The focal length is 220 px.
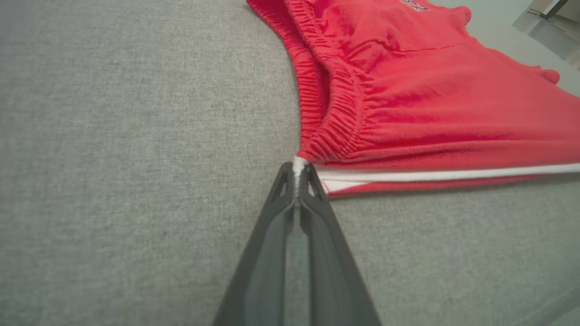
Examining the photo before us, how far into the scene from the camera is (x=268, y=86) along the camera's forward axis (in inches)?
5.51

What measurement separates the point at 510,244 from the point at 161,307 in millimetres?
188

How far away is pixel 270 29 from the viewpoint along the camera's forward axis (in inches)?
6.91

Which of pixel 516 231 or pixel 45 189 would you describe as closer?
pixel 45 189

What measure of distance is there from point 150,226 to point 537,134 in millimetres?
263

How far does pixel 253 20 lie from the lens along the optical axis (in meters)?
0.176

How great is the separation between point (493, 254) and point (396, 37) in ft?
0.566

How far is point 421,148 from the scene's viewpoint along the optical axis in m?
0.139

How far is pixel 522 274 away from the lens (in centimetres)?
12.2

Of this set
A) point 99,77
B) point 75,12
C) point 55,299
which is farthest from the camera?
point 75,12

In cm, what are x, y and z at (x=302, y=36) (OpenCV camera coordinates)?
(1.0, -9.2, 17.0)

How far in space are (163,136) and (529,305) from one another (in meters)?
0.223

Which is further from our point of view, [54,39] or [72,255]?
[54,39]

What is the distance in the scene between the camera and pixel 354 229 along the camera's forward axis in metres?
0.110

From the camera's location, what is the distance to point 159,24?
15.2cm

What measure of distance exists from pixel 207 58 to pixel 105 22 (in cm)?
7.7

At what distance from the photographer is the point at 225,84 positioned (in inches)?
5.27

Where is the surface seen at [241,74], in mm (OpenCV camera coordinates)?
(-30, -52, 141)

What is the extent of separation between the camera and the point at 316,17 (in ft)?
0.604

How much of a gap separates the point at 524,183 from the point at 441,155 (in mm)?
74

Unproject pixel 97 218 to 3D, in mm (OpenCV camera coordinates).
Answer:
(-79, 25, 88)

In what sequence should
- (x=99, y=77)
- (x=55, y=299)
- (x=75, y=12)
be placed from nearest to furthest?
(x=55, y=299)
(x=99, y=77)
(x=75, y=12)

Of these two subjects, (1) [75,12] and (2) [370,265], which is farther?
(1) [75,12]
